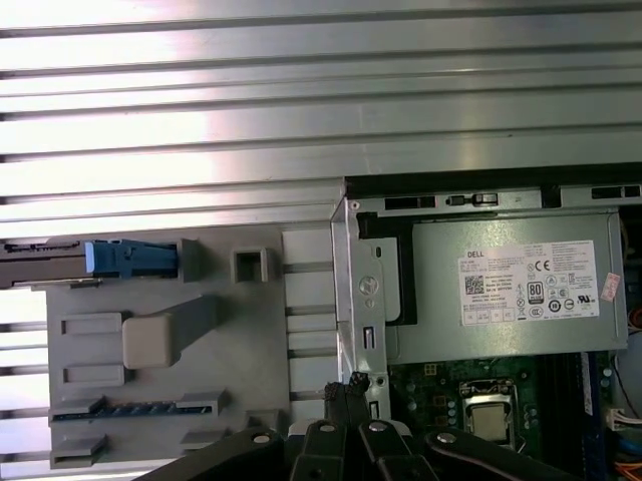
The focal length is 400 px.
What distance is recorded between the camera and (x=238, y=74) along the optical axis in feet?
1.24

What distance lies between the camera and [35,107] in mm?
373

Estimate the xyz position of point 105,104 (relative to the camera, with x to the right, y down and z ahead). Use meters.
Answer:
(-0.205, -0.133, 0.374)

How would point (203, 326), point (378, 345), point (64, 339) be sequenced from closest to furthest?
1. point (378, 345)
2. point (203, 326)
3. point (64, 339)

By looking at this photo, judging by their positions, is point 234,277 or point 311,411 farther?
point 311,411

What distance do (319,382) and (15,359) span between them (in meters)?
0.28

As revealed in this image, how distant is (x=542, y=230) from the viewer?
21.7 centimetres

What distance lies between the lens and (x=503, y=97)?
38.1 cm

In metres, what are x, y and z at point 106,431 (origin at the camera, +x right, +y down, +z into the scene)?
(-0.195, 0.170, 0.357)

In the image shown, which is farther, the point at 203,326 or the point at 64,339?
the point at 64,339

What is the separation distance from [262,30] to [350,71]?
9.3cm

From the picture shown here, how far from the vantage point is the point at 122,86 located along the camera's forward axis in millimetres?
374

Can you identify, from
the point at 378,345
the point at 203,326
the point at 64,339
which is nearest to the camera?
the point at 378,345

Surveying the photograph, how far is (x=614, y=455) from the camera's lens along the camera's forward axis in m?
0.33

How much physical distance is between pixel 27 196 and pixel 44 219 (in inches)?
1.11

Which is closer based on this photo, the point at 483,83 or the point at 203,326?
the point at 203,326

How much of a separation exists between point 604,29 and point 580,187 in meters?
0.29

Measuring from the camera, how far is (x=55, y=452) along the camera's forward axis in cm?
33.3

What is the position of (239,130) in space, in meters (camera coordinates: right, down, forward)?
(-0.078, -0.108, 0.375)

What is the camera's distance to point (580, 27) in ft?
1.26

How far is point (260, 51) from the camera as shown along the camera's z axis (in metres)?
0.38

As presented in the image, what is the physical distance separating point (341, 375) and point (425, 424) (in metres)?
0.09

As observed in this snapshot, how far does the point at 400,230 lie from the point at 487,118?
24.0cm
